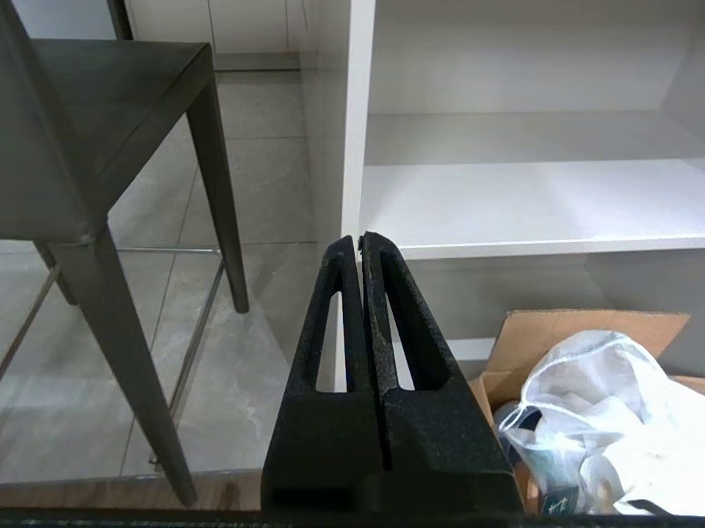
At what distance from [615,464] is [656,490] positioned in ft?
0.14

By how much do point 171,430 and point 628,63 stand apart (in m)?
0.87

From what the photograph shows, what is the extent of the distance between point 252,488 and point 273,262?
55.5 cm

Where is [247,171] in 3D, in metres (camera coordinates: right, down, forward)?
(-0.336, -0.298, 1.496)

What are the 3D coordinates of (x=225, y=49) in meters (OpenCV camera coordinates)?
(-0.556, -0.940, 2.030)

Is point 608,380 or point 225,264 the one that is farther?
point 225,264

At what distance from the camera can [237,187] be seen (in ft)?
4.67

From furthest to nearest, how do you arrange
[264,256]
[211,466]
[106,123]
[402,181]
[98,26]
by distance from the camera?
[98,26]
[264,256]
[211,466]
[402,181]
[106,123]

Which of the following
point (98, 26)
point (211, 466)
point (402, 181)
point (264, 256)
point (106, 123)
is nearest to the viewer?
point (106, 123)

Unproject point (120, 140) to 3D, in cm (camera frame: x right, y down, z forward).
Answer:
(-21.6, -11.6, 42.9)

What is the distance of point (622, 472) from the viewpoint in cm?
54.8

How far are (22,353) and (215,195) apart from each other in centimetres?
54.5

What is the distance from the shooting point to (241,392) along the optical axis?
88.8 cm

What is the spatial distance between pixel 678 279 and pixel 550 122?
0.33 m

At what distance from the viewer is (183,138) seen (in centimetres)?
163.9

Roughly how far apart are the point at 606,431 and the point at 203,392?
2.179 feet

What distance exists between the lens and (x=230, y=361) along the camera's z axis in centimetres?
94.2

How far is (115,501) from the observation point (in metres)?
0.73

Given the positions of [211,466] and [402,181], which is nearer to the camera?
[402,181]

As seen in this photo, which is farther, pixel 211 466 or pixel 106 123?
pixel 211 466

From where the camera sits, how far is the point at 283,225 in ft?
4.23

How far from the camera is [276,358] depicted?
954mm

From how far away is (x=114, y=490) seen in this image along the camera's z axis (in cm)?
73.8
